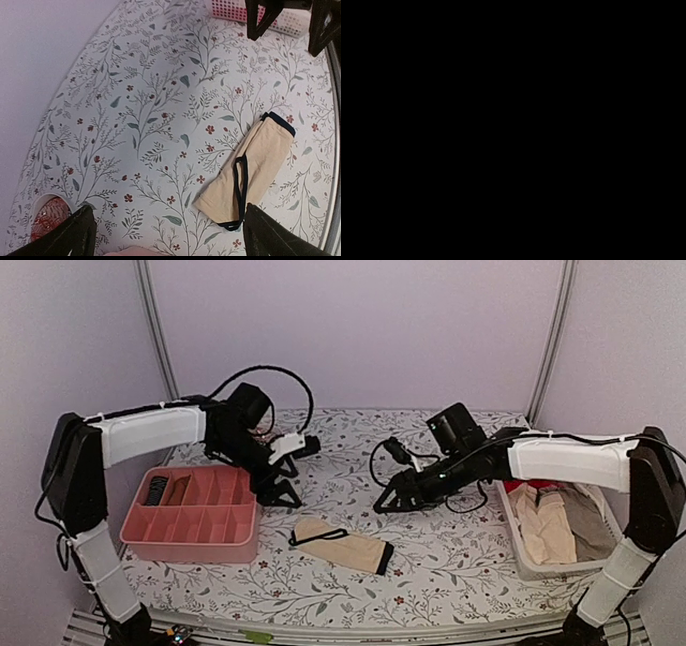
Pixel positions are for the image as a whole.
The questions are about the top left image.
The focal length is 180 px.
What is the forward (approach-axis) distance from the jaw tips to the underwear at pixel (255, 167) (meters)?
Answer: That'd be 0.160 meters.
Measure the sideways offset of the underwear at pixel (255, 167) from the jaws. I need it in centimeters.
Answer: For the underwear at pixel (255, 167): 14.5 centimeters right.
